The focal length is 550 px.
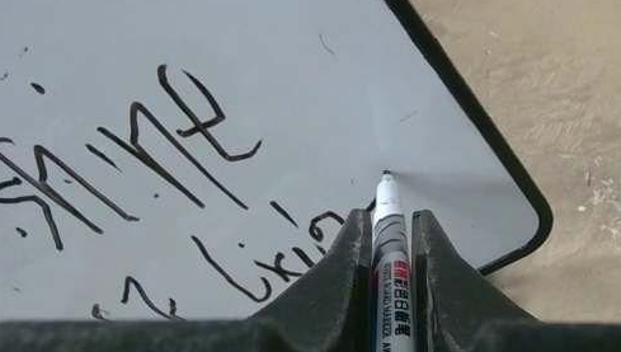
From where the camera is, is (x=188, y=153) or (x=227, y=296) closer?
(x=188, y=153)

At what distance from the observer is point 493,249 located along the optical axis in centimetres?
22.2

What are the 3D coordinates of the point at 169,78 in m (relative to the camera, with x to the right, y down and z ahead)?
(-0.045, -0.032, 0.187)

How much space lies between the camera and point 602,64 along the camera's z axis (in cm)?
25.5

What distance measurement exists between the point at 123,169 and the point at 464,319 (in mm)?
156

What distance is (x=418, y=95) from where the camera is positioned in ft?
0.60

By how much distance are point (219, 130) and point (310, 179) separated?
3.7 cm

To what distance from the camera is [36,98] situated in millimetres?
195

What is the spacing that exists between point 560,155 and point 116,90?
195 millimetres

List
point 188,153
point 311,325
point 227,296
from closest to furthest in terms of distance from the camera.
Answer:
point 311,325
point 188,153
point 227,296

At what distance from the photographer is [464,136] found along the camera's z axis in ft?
0.63

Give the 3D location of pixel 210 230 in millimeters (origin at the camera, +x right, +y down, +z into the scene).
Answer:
(-38, 21, 227)

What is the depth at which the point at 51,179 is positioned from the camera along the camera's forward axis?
0.22m

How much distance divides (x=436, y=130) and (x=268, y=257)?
0.09m

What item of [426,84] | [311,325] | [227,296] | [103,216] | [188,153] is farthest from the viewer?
[227,296]

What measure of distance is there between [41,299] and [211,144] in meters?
0.12

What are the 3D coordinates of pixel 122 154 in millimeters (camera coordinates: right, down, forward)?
(-65, -8, 207)

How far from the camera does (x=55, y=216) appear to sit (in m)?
0.23

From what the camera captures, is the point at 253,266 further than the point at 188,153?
Yes

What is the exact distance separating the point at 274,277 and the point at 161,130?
0.267 ft

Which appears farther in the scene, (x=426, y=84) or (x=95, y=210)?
(x=95, y=210)

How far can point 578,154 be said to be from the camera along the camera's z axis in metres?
0.25

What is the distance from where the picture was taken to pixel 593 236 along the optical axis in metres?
0.23
